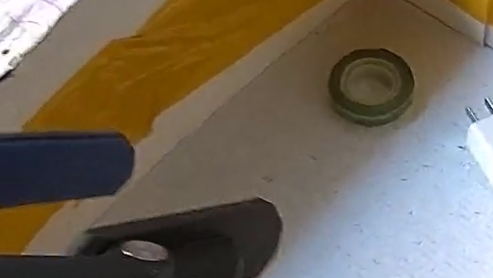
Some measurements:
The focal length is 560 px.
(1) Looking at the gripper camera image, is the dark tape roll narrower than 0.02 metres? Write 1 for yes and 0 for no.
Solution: 0
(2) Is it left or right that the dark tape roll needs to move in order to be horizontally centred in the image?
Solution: Left.
